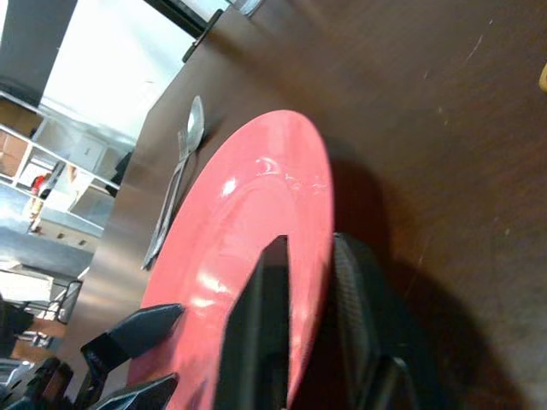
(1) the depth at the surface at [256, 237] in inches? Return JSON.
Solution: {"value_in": 7.8}
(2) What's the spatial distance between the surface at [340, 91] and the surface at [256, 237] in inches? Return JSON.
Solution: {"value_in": 4.0}
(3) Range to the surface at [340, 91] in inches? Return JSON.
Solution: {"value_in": 8.4}
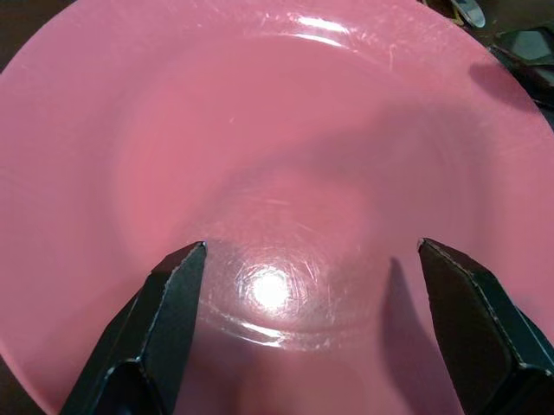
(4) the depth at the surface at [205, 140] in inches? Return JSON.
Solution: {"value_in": 5.0}
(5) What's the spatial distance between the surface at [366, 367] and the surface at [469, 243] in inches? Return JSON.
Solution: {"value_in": 2.4}
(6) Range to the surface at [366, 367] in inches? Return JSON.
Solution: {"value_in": 4.0}
